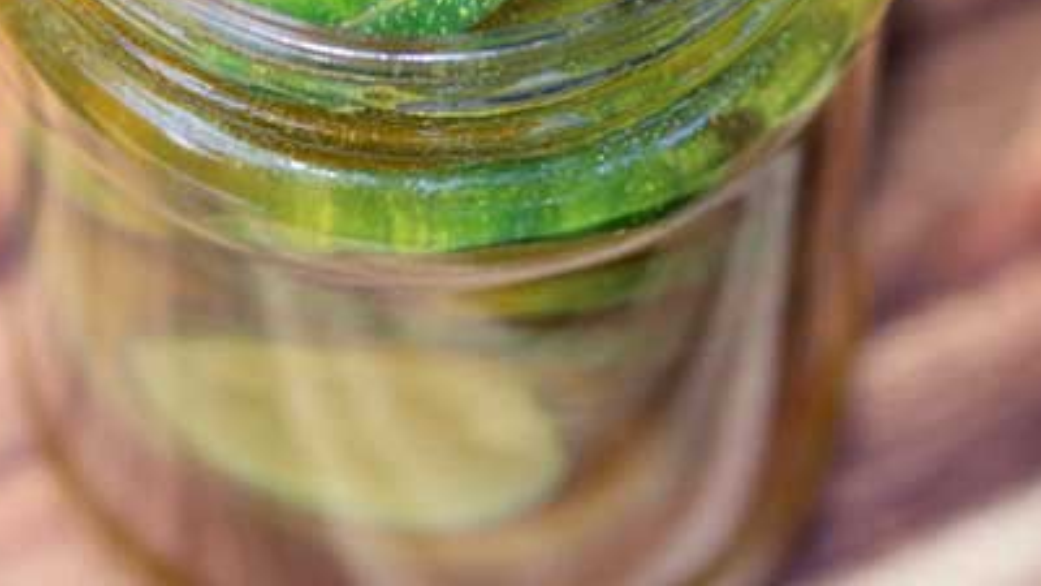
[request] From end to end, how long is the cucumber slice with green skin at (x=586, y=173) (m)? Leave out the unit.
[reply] 0.047
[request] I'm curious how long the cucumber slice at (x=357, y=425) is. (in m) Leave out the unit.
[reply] 0.036
